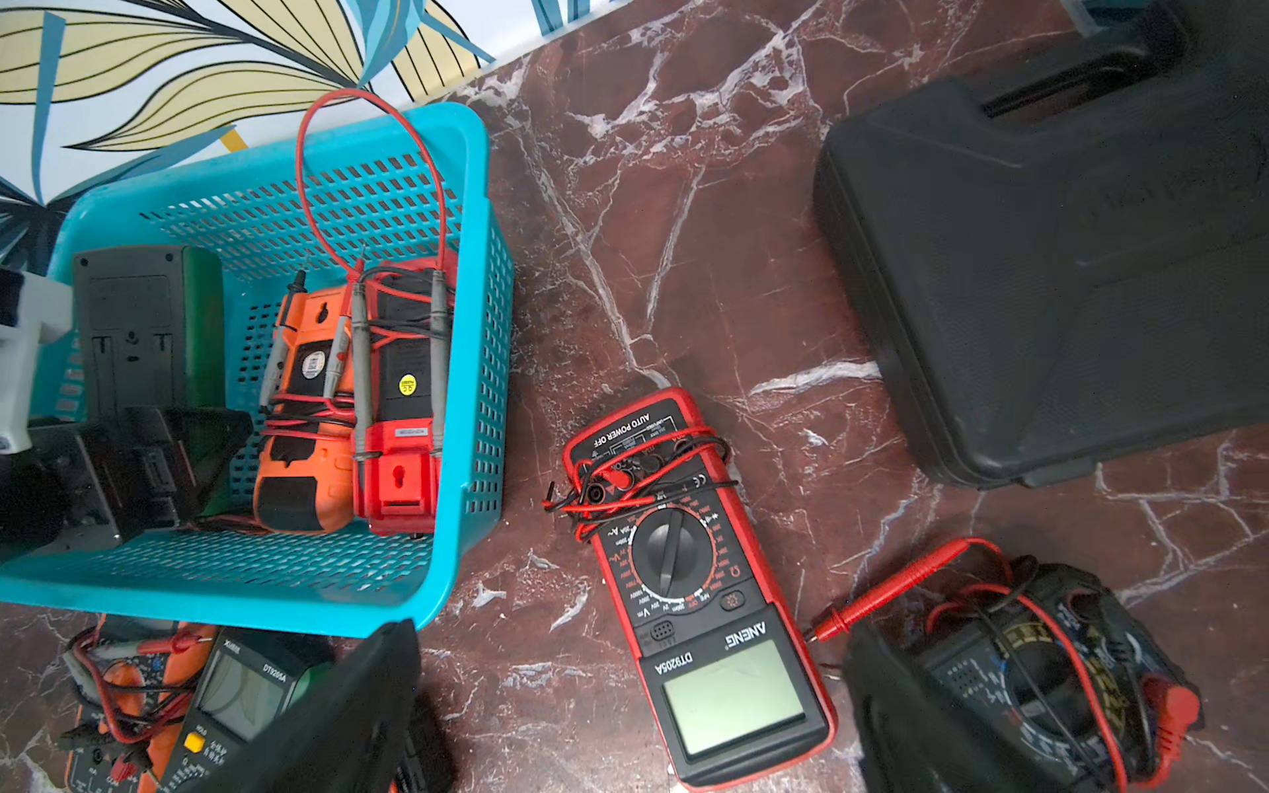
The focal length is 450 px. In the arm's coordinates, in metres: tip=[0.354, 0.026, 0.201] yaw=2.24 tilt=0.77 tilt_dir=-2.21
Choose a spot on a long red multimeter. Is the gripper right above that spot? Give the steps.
Long red multimeter: at (694, 604)
Spot straight below the gripper: (695, 572)
Gap right in the picture: about -0.002 m
Gap up in the picture: about -0.015 m
Picture right, in the arm's axes = (cos(yaw), sin(yaw)) = (cos(2.24), sin(2.24)) = (-0.620, 0.784)
Picture up, in the arm's axes = (-sin(yaw), cos(yaw)) = (-0.784, -0.620)
Move = gap right * picture right + gap up * picture up = -0.002 * (-0.620, 0.784) + (-0.015) * (-0.784, -0.620) = (0.013, 0.008) m
Target = tip + move = (0.354, 0.026) + (0.013, 0.008) = (0.367, 0.034) m
Distance to move = sqrt(0.013^2 + 0.008^2) = 0.015 m
Lined up (within 0.02 m)? 0.015 < 0.02, so yes
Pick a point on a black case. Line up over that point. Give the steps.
Black case: at (1064, 273)
Spot straight below the gripper: (695, 572)
Gap right in the picture: about 0.169 m
Gap up in the picture: about 0.123 m
Picture right, in the arm's axes = (cos(yaw), sin(yaw)) = (cos(2.24), sin(2.24)) = (-0.620, 0.784)
Picture up, in the arm's axes = (-sin(yaw), cos(yaw)) = (-0.784, -0.620)
Move = gap right * picture right + gap up * picture up = 0.169 * (-0.620, 0.784) + 0.123 * (-0.784, -0.620) = (-0.201, 0.056) m
Target = tip + move = (0.354, 0.026) + (-0.201, 0.056) = (0.153, 0.082) m
Distance to move = sqrt((-0.201)^2 + 0.056^2) = 0.209 m
Lined up to begin with (within 0.02 m)? 0.209 >= 0.02, so no
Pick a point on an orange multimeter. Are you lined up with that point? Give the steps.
Orange multimeter: at (301, 413)
Spot straight below the gripper: (695, 572)
Gap right in the picture: about -0.263 m
Gap up in the picture: about 0.091 m
Picture right, in the arm's axes = (cos(yaw), sin(yaw)) = (cos(2.24), sin(2.24)) = (-0.620, 0.784)
Picture up, in the arm's axes = (-sin(yaw), cos(yaw)) = (-0.784, -0.620)
Move = gap right * picture right + gap up * picture up = -0.263 * (-0.620, 0.784) + 0.091 * (-0.784, -0.620) = (0.092, -0.263) m
Target = tip + move = (0.354, 0.026) + (0.092, -0.263) = (0.446, -0.237) m
Distance to move = sqrt(0.092^2 + (-0.263)^2) = 0.279 m
Lined up (within 0.02 m)? 0.279 >= 0.02, so no
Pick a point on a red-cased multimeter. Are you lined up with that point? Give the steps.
Red-cased multimeter: at (402, 385)
Spot straight below the gripper: (695, 572)
Gap right in the picture: about -0.181 m
Gap up in the picture: about 0.103 m
Picture right, in the arm's axes = (cos(yaw), sin(yaw)) = (cos(2.24), sin(2.24)) = (-0.620, 0.784)
Picture up, in the arm's axes = (-sin(yaw), cos(yaw)) = (-0.784, -0.620)
Move = gap right * picture right + gap up * picture up = -0.181 * (-0.620, 0.784) + 0.103 * (-0.784, -0.620) = (0.031, -0.206) m
Target = tip + move = (0.354, 0.026) + (0.031, -0.206) = (0.385, -0.180) m
Distance to move = sqrt(0.031^2 + (-0.206)^2) = 0.208 m
Lined up (within 0.02 m)? 0.208 >= 0.02, so no
